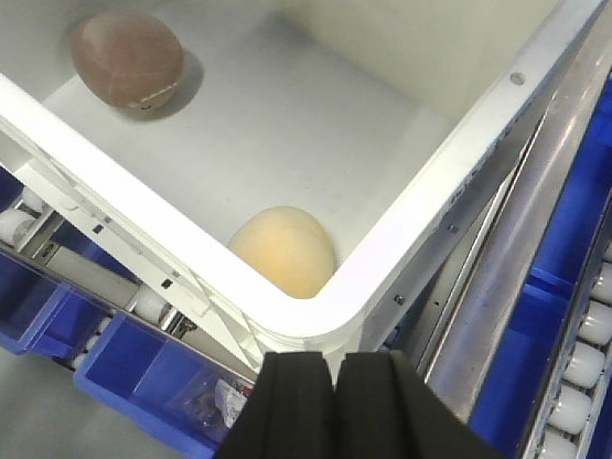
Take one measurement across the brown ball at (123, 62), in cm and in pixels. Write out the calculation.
Actual size ≈ 8.1 cm
Edges: (93, 93), (164, 22)
Size in the image = √((164 - 93)² + (93 - 22)²) = 100 px
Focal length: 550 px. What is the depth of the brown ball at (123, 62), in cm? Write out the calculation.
Depth = focal length × actual size / size in the image = 550 × 8.1 / 100 = 44.5 cm
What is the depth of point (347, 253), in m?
0.401
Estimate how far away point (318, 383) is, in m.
0.100
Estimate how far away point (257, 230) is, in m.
0.366
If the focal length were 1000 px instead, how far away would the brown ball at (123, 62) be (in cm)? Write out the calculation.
Depth = focal length × actual size / size in the image = 1000 × 8.1 / 100 = 81.0 cm
